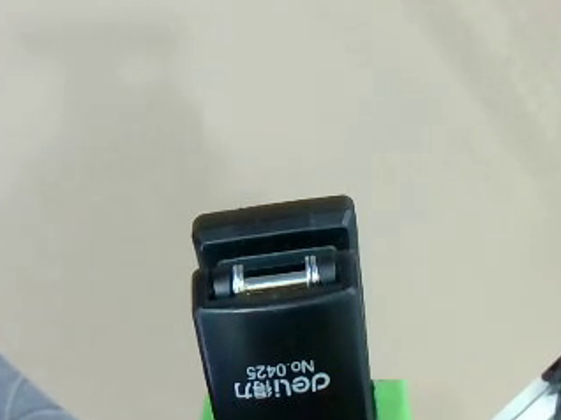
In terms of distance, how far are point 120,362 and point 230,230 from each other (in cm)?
28.5

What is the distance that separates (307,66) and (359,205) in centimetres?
8.7

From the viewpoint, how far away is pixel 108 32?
0.333 m

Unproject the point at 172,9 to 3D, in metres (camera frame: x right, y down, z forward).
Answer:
(-0.059, -0.110, 0.336)

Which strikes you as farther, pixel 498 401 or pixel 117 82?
pixel 498 401

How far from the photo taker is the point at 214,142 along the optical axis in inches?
14.01

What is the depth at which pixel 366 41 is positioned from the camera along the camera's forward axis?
14.06 inches

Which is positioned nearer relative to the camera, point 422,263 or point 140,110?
point 140,110

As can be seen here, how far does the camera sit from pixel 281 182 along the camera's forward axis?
367 mm

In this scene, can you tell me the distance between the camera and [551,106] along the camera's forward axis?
15.14 inches

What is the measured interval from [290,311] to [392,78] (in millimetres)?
281

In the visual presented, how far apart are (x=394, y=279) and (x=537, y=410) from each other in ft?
1.031

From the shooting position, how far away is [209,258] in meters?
0.118

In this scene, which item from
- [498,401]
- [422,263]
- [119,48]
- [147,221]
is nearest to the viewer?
[119,48]

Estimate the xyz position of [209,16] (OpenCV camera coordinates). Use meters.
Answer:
(-0.039, -0.106, 0.340)

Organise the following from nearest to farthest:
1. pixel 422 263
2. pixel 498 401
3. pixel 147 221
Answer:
1. pixel 147 221
2. pixel 422 263
3. pixel 498 401

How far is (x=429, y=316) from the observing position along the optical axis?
1.317 feet

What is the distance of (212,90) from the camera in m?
0.349

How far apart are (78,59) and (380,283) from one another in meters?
0.222

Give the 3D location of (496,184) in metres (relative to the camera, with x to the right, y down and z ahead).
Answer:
(0.136, -0.017, 0.389)

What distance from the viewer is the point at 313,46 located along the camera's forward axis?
35.3cm

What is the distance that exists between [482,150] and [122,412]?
0.278 metres
